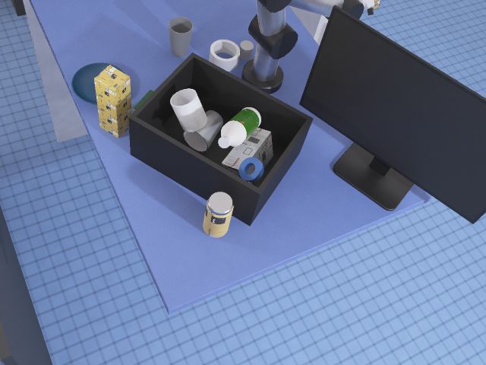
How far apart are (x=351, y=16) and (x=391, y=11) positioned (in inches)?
95.73

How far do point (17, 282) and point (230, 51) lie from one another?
3.444 feet

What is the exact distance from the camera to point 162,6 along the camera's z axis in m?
1.91

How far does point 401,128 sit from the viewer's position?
1453mm

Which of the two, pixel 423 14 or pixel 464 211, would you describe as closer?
pixel 464 211

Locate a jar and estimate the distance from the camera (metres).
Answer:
(218, 214), 1.352 metres

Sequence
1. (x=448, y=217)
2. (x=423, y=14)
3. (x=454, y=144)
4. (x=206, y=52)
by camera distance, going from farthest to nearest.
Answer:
(x=423, y=14) → (x=448, y=217) → (x=206, y=52) → (x=454, y=144)

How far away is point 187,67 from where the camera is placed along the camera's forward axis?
1565 millimetres

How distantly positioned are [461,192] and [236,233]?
613 millimetres

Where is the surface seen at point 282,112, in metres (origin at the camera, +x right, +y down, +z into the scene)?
(0.110, -0.196, 1.536)

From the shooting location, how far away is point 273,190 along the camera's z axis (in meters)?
1.55

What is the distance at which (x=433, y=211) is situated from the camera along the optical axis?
9.025 ft

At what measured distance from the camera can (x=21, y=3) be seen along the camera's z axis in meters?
3.00

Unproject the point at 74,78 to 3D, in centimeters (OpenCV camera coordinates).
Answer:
(-50.6, -31.1, 163.5)

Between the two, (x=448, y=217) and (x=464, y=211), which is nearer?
(x=464, y=211)

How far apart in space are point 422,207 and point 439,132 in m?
1.45

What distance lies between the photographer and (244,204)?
1421mm

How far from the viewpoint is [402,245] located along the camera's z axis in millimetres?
2618
